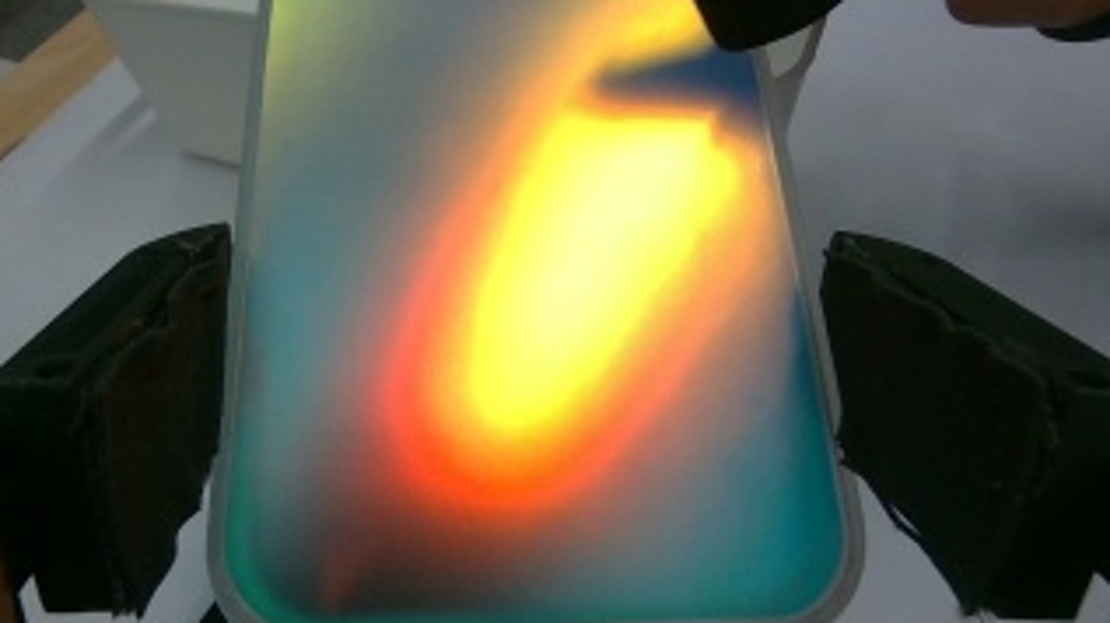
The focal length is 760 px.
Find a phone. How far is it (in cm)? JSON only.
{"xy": [530, 474], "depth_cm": 8.1}
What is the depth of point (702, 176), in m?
0.092
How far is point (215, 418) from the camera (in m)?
0.082
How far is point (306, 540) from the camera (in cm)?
7.7
